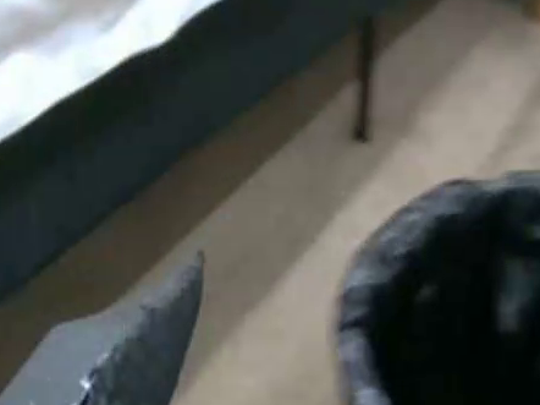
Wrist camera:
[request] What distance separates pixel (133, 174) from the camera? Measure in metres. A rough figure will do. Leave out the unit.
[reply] 0.54
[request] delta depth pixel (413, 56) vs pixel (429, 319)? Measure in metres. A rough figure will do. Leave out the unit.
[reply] 0.84
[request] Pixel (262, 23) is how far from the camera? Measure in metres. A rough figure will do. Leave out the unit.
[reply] 0.64
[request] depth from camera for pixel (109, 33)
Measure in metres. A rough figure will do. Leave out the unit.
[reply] 0.44
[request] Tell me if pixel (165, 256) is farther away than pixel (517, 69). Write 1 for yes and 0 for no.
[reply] 0
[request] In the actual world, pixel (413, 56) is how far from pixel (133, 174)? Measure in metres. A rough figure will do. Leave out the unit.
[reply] 0.84
